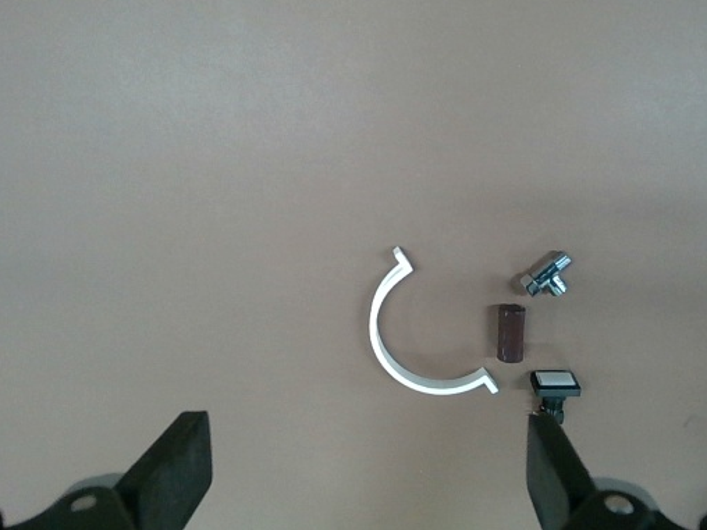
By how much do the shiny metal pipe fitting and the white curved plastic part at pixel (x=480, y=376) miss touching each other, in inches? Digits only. 3.7
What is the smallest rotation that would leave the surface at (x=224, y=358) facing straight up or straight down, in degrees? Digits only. 0
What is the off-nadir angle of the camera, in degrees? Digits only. 14
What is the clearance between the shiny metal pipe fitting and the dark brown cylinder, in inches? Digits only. 0.7
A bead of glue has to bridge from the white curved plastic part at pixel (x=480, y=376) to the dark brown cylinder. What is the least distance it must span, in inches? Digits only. 0.8
